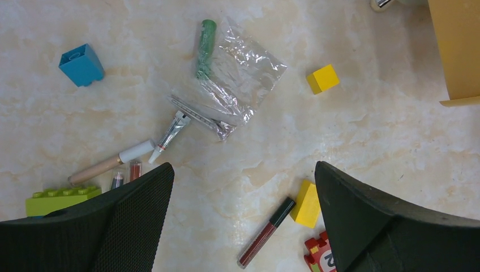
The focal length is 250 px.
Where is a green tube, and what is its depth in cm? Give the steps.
Pixel: (209, 25)
Endpoints: (202, 78), (210, 19)
Size in the image = √((210 - 202)² + (78 - 19)²) = 60 px
Real size ≈ 6.8 cm
Depth = focal length · real size / size in the image = 250 · 6.8 / 60 = 28.3 cm
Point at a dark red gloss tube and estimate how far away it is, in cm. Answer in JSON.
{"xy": [277, 218], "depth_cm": 29.7}
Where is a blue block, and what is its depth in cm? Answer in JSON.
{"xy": [80, 65], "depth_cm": 26.4}
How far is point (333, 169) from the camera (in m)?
0.129
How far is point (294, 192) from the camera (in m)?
0.311
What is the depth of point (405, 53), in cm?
31.8
